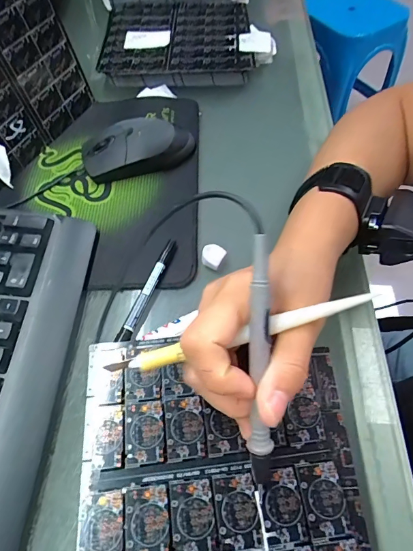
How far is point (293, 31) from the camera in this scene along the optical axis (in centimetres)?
56.2

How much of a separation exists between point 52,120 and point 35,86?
0.039 meters

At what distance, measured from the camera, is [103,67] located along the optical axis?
47.2cm

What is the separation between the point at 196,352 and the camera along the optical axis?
182mm

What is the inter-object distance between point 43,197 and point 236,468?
309 millimetres

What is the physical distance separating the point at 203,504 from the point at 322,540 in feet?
0.211

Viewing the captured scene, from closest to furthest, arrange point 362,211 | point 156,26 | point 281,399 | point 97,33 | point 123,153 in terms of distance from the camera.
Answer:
point 281,399
point 362,211
point 123,153
point 156,26
point 97,33

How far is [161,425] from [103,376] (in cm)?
5.1

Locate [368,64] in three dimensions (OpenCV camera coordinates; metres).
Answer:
(0.548, -0.714, 1.326)

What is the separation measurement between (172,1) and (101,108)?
232 millimetres

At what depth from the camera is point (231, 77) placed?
0.478 meters

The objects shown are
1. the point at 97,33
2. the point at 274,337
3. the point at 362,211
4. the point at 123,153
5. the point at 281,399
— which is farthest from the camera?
the point at 97,33

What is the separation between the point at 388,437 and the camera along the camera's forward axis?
0.909 ft

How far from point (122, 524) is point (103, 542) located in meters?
0.012

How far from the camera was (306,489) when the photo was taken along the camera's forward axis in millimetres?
218

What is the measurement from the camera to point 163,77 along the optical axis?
47.0 centimetres

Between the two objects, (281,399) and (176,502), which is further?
(176,502)

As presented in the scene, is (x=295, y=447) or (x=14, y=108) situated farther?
(x=14, y=108)

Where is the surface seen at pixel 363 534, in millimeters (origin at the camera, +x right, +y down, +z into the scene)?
(84, 139, 210)

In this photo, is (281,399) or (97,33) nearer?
(281,399)

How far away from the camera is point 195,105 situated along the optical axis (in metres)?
0.462

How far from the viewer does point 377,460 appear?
0.269m

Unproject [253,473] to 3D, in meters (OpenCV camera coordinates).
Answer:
(0.027, 0.113, 0.223)
